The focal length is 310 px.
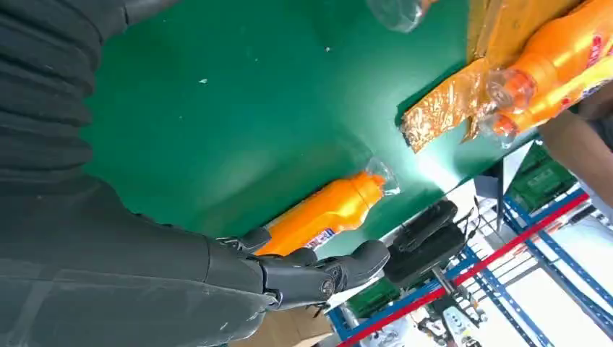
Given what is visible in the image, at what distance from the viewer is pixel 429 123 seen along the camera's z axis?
0.435 metres

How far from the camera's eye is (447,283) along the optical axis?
185.4 cm

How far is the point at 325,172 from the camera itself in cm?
42.1

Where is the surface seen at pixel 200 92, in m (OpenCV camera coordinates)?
(-0.085, -0.066, 0.249)

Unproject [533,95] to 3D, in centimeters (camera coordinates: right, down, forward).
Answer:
(27.9, -10.0, 38.2)

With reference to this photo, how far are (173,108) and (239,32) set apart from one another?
0.079 meters

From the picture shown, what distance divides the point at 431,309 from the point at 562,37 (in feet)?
9.955

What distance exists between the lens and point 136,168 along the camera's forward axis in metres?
0.275

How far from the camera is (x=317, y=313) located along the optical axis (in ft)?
2.792

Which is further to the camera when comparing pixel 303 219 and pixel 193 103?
pixel 303 219

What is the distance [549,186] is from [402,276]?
159.4cm

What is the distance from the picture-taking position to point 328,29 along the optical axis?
25.7 centimetres

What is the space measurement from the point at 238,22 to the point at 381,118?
0.722ft

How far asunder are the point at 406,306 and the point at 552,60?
6.363ft

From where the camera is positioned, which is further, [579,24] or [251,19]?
[579,24]

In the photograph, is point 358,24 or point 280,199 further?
point 280,199

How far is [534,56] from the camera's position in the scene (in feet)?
1.213

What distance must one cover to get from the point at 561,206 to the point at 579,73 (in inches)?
73.72

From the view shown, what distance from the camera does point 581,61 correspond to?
35.8 centimetres

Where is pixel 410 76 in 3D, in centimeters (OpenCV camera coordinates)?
(11.7, -11.2, 35.3)

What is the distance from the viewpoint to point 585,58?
35.7cm
